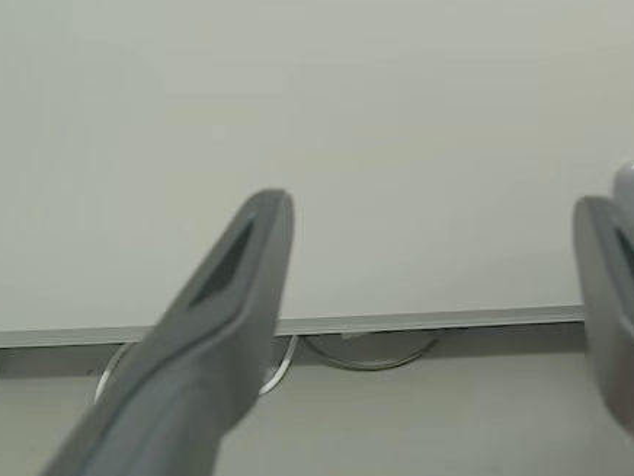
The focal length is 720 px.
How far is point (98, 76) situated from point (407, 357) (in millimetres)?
412

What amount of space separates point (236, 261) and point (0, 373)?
2.723ft

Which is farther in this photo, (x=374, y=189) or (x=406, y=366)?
(x=406, y=366)

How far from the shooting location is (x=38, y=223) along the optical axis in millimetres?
690

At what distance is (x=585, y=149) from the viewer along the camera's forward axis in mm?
586

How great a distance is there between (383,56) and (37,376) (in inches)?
20.80

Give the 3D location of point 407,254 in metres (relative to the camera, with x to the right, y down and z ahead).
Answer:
(0.085, 0.015, 0.666)

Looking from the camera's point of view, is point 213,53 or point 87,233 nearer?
point 213,53

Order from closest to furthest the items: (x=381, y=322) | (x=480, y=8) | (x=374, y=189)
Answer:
(x=480, y=8) < (x=374, y=189) < (x=381, y=322)

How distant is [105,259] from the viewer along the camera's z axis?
0.706 metres

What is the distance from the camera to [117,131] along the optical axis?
62.8 cm

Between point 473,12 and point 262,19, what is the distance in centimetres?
16.5

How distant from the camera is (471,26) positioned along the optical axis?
539 mm

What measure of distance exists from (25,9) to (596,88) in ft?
1.502

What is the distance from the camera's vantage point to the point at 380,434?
27.34 inches

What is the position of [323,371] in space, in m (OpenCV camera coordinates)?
(0.008, 0.140, 0.777)

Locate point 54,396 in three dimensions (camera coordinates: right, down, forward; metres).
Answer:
(-0.266, 0.161, 0.801)

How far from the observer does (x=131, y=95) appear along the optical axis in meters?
0.608

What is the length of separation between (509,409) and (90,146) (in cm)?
45.6

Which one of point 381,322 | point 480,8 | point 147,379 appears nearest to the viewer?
point 147,379

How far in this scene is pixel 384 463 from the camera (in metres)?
0.665

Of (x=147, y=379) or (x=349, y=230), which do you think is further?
(x=349, y=230)

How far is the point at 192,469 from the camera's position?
7.8 centimetres
